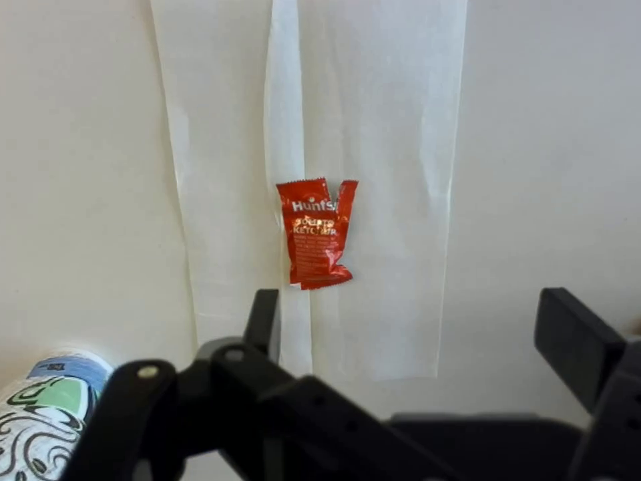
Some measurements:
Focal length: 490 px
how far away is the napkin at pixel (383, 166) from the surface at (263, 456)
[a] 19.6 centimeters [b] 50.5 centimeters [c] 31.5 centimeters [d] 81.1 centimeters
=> [a] 19.6 centimeters
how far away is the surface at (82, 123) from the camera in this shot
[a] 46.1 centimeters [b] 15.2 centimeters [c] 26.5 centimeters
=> [c] 26.5 centimeters
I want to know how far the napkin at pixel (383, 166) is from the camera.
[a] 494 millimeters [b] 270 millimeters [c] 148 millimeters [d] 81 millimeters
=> [b] 270 millimeters
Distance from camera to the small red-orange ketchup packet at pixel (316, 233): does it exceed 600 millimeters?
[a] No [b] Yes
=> [a] No
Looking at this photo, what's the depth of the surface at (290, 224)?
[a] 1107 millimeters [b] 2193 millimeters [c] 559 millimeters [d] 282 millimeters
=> [d] 282 millimeters
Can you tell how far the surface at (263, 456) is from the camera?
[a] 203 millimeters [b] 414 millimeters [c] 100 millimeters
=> [c] 100 millimeters
